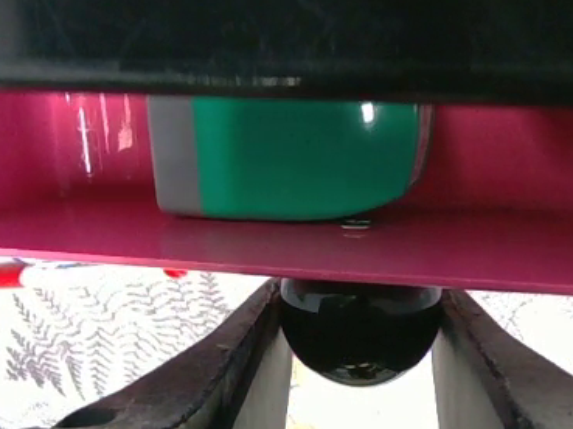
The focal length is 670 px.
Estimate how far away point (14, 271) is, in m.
0.343
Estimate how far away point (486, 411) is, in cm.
8.0
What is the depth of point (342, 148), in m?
0.114
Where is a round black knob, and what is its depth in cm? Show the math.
Position in the image: (361, 328)
Edge pixels: (283, 330), (434, 339)
Span in the image = sqrt((434 - 283)^2 + (339 - 330)^2) = 151 px
True span ≈ 2.8 cm
Depth = focal length * true span / span in the image = 670 * 2.8 / 151 = 12.4 cm
